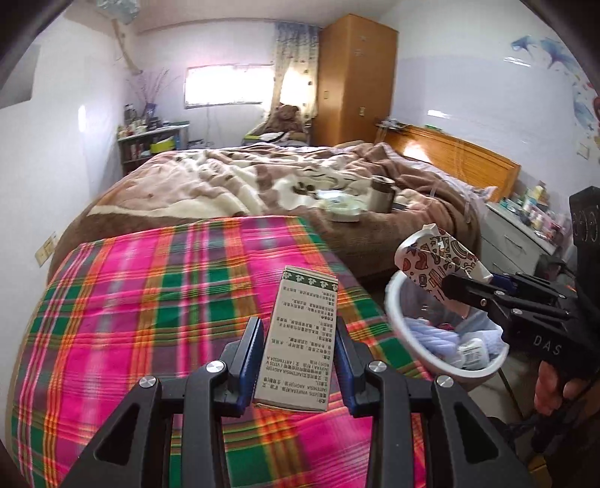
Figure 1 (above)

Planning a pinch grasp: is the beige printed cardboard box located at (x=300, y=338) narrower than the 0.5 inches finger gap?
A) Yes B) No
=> B)
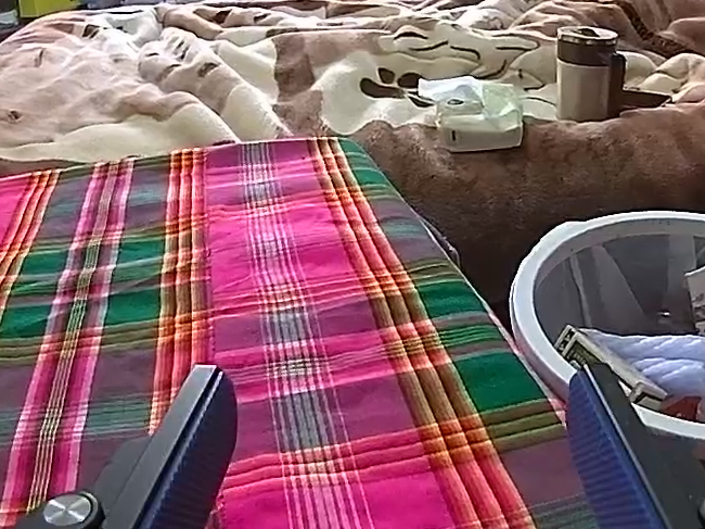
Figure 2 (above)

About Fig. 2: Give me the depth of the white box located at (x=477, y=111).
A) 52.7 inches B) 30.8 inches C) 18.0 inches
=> B)
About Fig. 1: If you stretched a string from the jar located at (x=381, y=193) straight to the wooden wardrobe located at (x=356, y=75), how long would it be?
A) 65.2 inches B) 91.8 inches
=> A)
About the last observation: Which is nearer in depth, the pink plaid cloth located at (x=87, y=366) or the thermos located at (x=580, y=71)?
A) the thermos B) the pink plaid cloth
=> B)
